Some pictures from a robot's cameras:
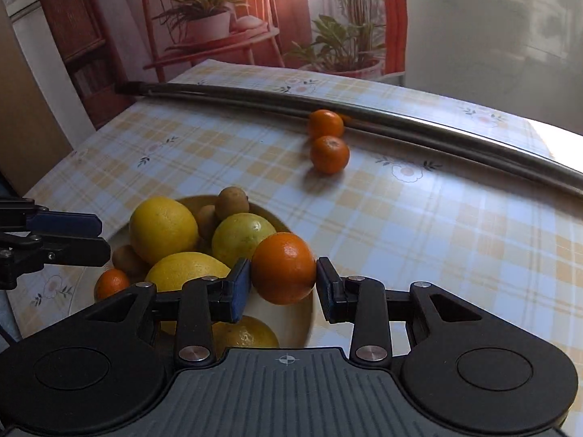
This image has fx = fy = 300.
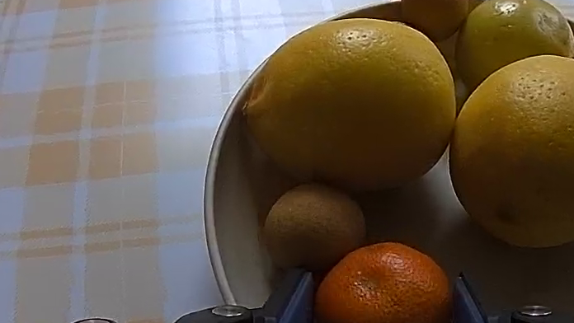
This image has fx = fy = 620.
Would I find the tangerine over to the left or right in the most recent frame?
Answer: right
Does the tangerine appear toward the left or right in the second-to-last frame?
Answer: left
